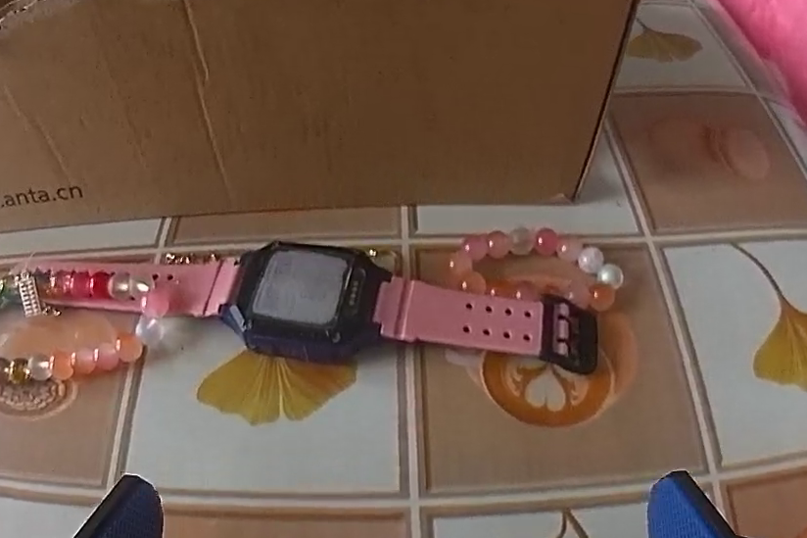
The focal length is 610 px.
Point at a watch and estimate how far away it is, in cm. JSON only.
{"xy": [308, 305], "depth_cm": 19.7}
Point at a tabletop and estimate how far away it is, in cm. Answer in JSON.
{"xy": [284, 466], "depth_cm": 18.0}
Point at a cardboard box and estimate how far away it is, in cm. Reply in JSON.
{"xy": [274, 104], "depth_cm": 18.9}
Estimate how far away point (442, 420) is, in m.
0.190
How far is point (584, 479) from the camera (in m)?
0.178
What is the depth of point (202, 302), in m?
0.203
